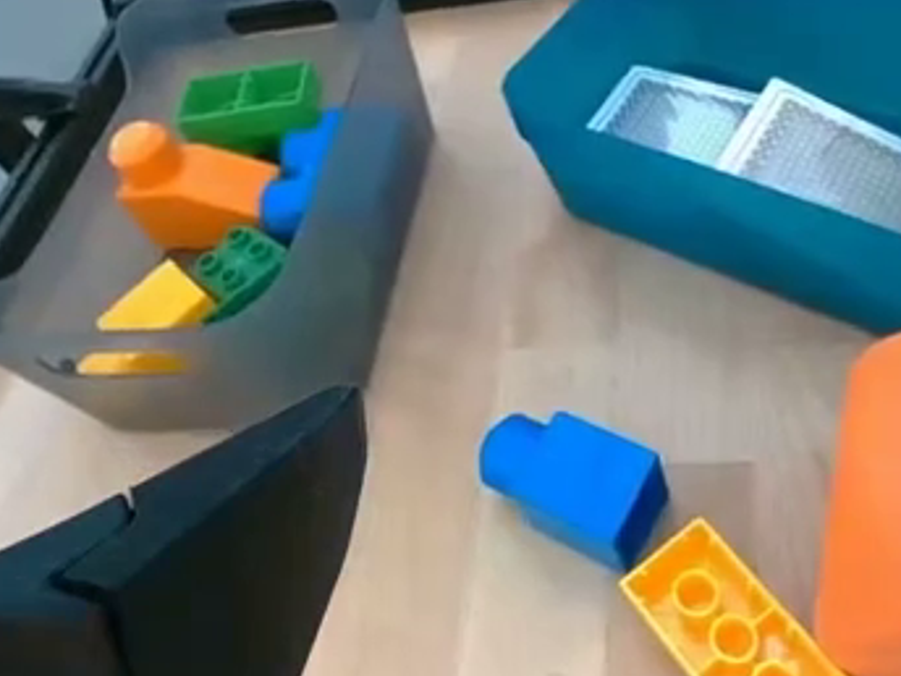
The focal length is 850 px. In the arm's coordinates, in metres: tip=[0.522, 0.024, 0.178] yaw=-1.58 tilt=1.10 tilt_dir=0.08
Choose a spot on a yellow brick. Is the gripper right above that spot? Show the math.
Yellow brick: at (739, 622)
Spot straight below the gripper: below the image
Offset right in the image ≈ 0.008 m
Offset up in the image ≈ 0.026 m
Image right, in the arm's axes = (cos(yaw), sin(yaw)) = (cos(-1.58), sin(-1.58)) = (-0.009, -1.000)
Image up, in the arm's axes = (-sin(yaw), cos(yaw)) = (1.000, -0.009)
Move = offset right × image right + offset up × image up = 0.008 × (-0.009, -1.000) + 0.026 × (1.000, -0.009) = (0.026, -0.008) m
Target = tip + move = (0.522, 0.024) + (0.026, -0.008) = (0.548, 0.016) m
Distance to move = √(0.026² + (-0.008)²) = 0.027 m
Lined up (within 0.02 m)? 0.027 ≥ 0.02, so no
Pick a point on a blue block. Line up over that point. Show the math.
Blue block: at (569, 488)
Spot straight below the gripper: below the image
Offset right in the image ≈ -0.039 m
Offset up in the image ≈ 0.065 m
Image right, in the arm's axes = (cos(yaw), sin(yaw)) = (cos(-1.58), sin(-1.58)) = (-0.009, -1.000)
Image up, in the arm's axes = (-sin(yaw), cos(yaw)) = (1.000, -0.009)
Move = offset right × image right + offset up × image up = -0.039 × (-0.009, -1.000) + 0.065 × (1.000, -0.009) = (0.065, 0.038) m
Target = tip + move = (0.522, 0.024) + (0.065, 0.038) = (0.587, 0.062) m
Distance to move = √(0.065² + 0.038²) = 0.075 m
Already lined up (within 0.02 m)? 0.075 ≥ 0.02, so no
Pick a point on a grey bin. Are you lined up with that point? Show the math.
Grey bin: at (202, 200)
Spot straight below the gripper: below the image
Offset right in the image ≈ -0.200 m
Offset up in the image ≈ 0.212 m
Image right, in the arm's axes = (cos(yaw), sin(yaw)) = (cos(-1.58), sin(-1.58)) = (-0.009, -1.000)
Image up, in the arm's axes = (-sin(yaw), cos(yaw)) = (1.000, -0.009)
Move = offset right × image right + offset up × image up = -0.200 × (-0.009, -1.000) + 0.212 × (1.000, -0.009) = (0.214, 0.198) m
Target = tip + move = (0.522, 0.024) + (0.214, 0.198) = (0.736, 0.222) m
Distance to move = √(0.214² + 0.198²) = 0.292 m
Lined up (within 0.02 m)? 0.292 ≥ 0.02, so no
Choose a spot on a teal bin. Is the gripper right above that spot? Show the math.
Teal bin: at (805, 124)
Spot straight below the gripper: below the image
Offset right in the image ≈ 0.056 m
Offset up in the image ≈ 0.198 m
Image right, in the arm's axes = (cos(yaw), sin(yaw)) = (cos(-1.58), sin(-1.58)) = (-0.009, -1.000)
Image up, in the arm's axes = (-sin(yaw), cos(yaw)) = (1.000, -0.009)
Move = offset right × image right + offset up × image up = 0.056 × (-0.009, -1.000) + 0.198 × (1.000, -0.009) = (0.197, -0.058) m
Target = tip + move = (0.522, 0.024) + (0.197, -0.058) = (0.719, -0.034) m
Distance to move = √(0.197² + (-0.058)²) = 0.205 m
Lined up (within 0.02 m)? 0.205 ≥ 0.02, so no
